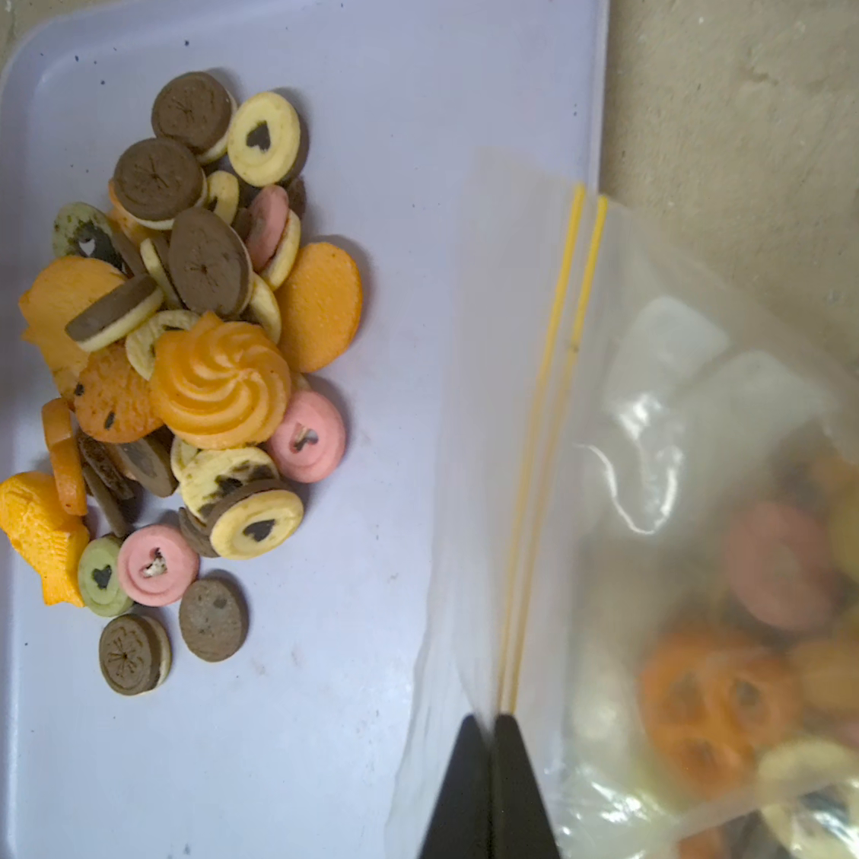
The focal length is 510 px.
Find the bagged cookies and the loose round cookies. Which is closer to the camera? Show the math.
Bagged cookies: at (784, 672), depth ~ 13.1 cm
Loose round cookies: at (200, 355), depth ~ 15.7 cm
Comparison: 13.1 < 15.7
Closer: bagged cookies
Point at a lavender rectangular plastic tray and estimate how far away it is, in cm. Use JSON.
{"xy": [270, 751], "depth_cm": 19.7}
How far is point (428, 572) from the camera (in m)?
0.17
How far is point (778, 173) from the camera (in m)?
0.14
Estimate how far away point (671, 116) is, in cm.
15.2
